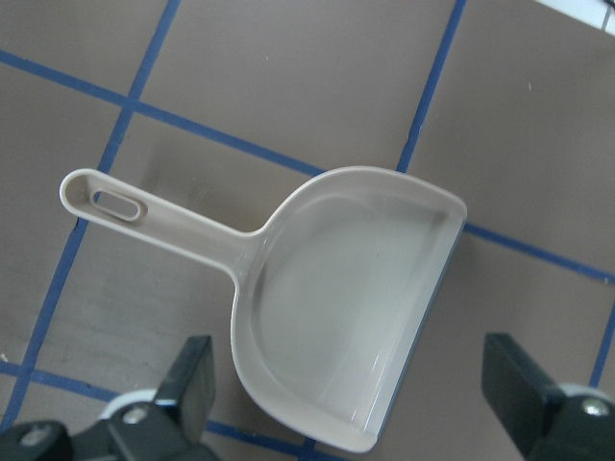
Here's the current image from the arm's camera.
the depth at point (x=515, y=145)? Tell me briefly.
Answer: Maybe 0.420 meters.
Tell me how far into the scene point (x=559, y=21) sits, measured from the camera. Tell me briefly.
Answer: Around 0.432 meters.
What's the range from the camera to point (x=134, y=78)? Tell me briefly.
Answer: 0.379 meters, roughly.
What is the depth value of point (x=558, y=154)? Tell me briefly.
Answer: About 0.425 meters from the camera.
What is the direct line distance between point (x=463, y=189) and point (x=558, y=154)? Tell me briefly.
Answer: ~0.102 meters
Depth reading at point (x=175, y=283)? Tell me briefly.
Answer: About 0.376 meters from the camera.
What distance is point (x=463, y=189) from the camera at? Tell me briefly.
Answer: Roughly 0.412 meters.
